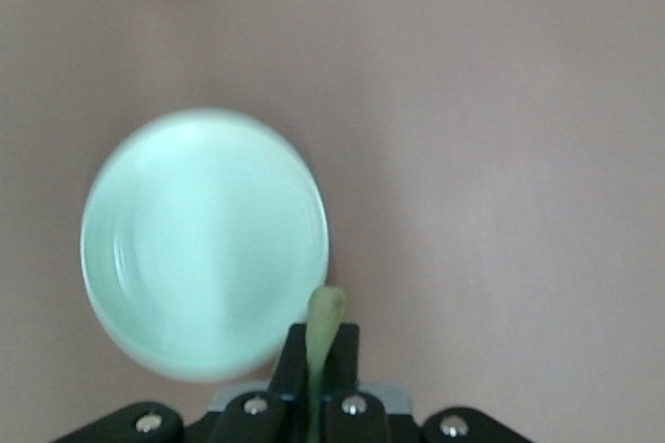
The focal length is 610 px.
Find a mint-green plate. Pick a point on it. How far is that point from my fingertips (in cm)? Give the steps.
Where the fingertips would meet: at (325, 362), depth ≈ 16.4 cm
Mint-green plate: at (202, 237), depth ≈ 48.7 cm
Ahead = object depth - fingertip depth = 48.7 - 16.4 = 32.3 cm
Right of the fingertips ≈ -12.0 cm
Down from the fingertips ≈ 1.7 cm
Straight-line distance = √(ahead² + right² + down²) = √(32.3² + (-12.0)² + 1.7²) = 34.5 cm
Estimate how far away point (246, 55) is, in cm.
50.8
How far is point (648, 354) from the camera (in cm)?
44.8
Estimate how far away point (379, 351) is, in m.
0.468
